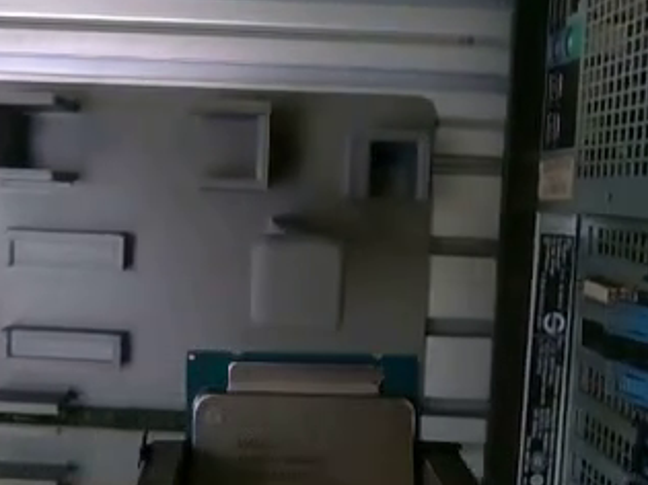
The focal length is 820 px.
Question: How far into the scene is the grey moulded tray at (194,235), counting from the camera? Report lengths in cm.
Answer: 38.4

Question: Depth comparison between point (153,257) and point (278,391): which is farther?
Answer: point (153,257)

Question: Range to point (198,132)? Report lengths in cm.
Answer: 38.0

